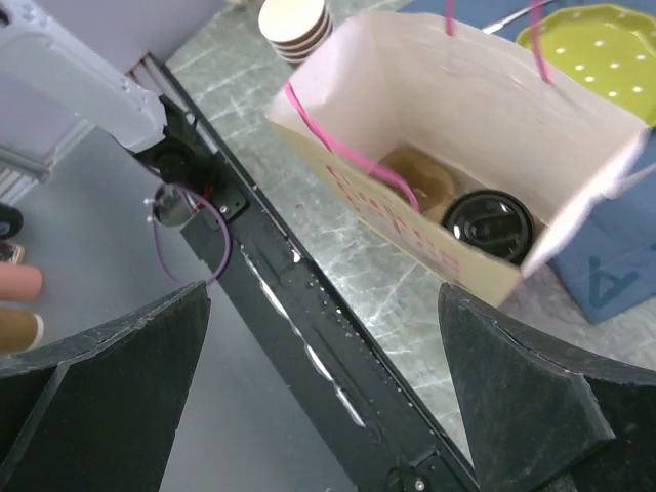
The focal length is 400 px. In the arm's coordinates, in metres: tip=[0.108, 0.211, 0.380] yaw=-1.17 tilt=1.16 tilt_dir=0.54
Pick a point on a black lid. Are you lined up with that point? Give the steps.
Black lid: pixel (488, 219)
Going straight down, the gripper lands at: (429, 335)
Offset right in the image ≈ 0.073 m
Offset up in the image ≈ 0.101 m
Image right, in the arm's axes = (cos(yaw), sin(yaw)) = (cos(-1.17), sin(-1.17)) = (0.390, -0.921)
Image up, in the arm's axes = (-sin(yaw), cos(yaw)) = (0.921, 0.390)
Move = offset right * image right + offset up * image up = 0.073 * (0.390, -0.921) + 0.101 * (0.921, 0.390) = (0.121, -0.028) m
New position = tip + move = (0.108, 0.211) + (0.121, -0.028) = (0.229, 0.183) m
Distance to move = sqrt(0.121^2 + (-0.028)^2) = 0.124 m
Lined up (within 0.02 m)? 0.124 >= 0.02, so no
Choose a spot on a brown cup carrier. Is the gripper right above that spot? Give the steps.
Brown cup carrier: pixel (432, 183)
Going straight down, the gripper lands at: (429, 335)
Offset right in the image ≈ 0.018 m
Offset up in the image ≈ 0.180 m
Image right, in the arm's axes = (cos(yaw), sin(yaw)) = (cos(-1.17), sin(-1.17)) = (0.390, -0.921)
Image up, in the arm's axes = (-sin(yaw), cos(yaw)) = (0.921, 0.390)
Move = offset right * image right + offset up * image up = 0.018 * (0.390, -0.921) + 0.180 * (0.921, 0.390) = (0.173, 0.054) m
New position = tip + move = (0.108, 0.211) + (0.173, 0.054) = (0.281, 0.265) m
Distance to move = sqrt(0.173^2 + 0.054^2) = 0.181 m
Lined up (within 0.02 m)? 0.181 >= 0.02, so no
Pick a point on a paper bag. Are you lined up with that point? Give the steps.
Paper bag: pixel (391, 82)
Going straight down, the gripper lands at: (429, 335)
Offset right in the image ≈ -0.002 m
Offset up in the image ≈ 0.225 m
Image right, in the arm's axes = (cos(yaw), sin(yaw)) = (cos(-1.17), sin(-1.17)) = (0.390, -0.921)
Image up, in the arm's axes = (-sin(yaw), cos(yaw)) = (0.921, 0.390)
Move = offset right * image right + offset up * image up = -0.002 * (0.390, -0.921) + 0.225 * (0.921, 0.390) = (0.206, 0.090) m
New position = tip + move = (0.108, 0.211) + (0.206, 0.090) = (0.314, 0.301) m
Distance to move = sqrt(0.206^2 + 0.090^2) = 0.225 m
Lined up (within 0.02 m)? 0.225 >= 0.02, so no
